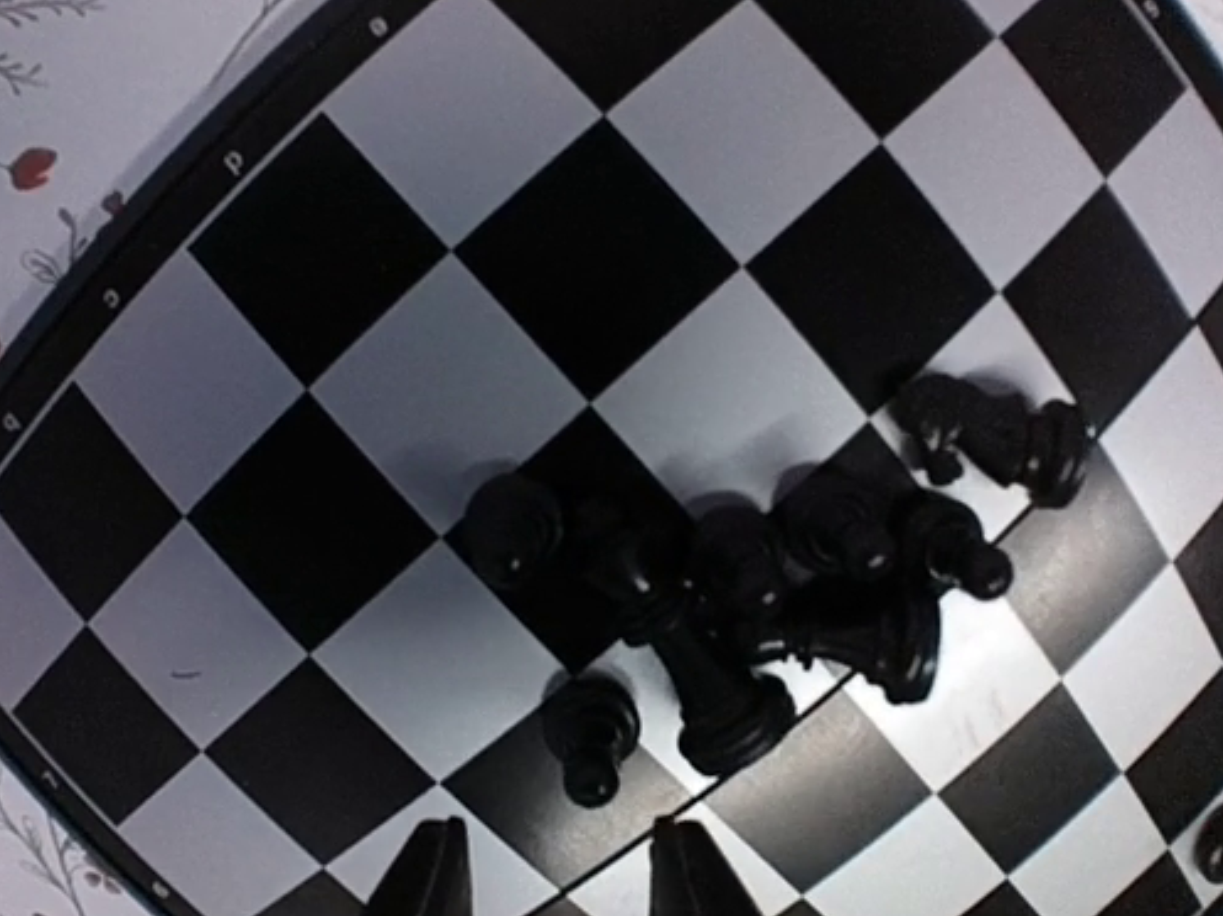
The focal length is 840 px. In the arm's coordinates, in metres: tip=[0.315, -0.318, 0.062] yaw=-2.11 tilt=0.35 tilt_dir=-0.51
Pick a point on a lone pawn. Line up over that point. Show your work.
Lone pawn: pixel (591, 737)
Where the gripper would land: (564, 760)
Offset right in the image: about 0.004 m
Offset up in the image: about 0.001 m
Image right, in the arm's axes = (cos(yaw), sin(yaw)) = (cos(-2.11), sin(-2.11)) = (-0.513, -0.858)
Image up, in the arm's axes = (-sin(yaw), cos(yaw)) = (0.858, -0.513)
Move = offset right * image right + offset up * image up = 0.004 * (-0.513, -0.858) + 0.001 * (0.858, -0.513) = (-0.001, -0.004) m
Goal = tip + move = (0.315, -0.318) + (-0.001, -0.004) = (0.314, -0.322) m
Distance to move = sqrt((-0.001)^2 + (-0.004)^2) = 0.004 m
Lined up before the move (within 0.02 m)? 0.004 < 0.02, so yes
